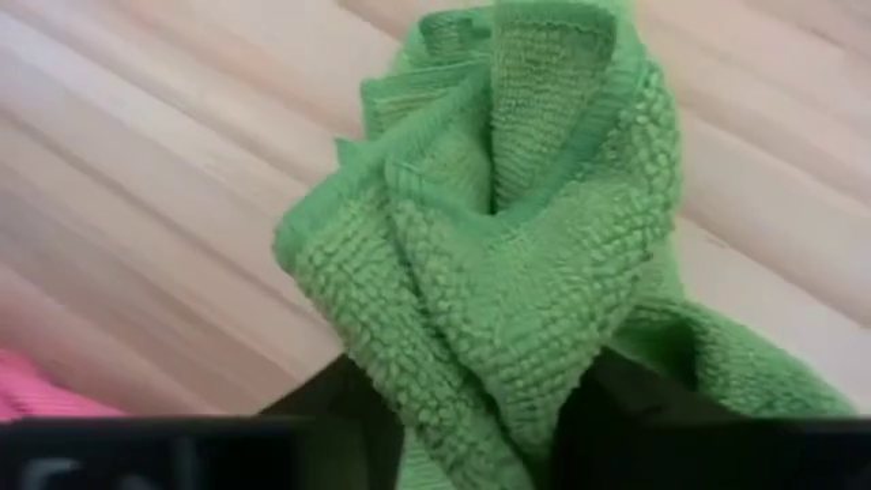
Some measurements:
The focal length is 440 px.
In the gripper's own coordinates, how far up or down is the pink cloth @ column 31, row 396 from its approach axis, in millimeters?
down 46 mm

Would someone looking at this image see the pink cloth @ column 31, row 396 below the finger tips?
yes

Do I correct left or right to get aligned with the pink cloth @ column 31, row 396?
left

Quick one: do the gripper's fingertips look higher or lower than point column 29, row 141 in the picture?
lower

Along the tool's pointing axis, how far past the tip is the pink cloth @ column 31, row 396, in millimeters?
about 27 mm

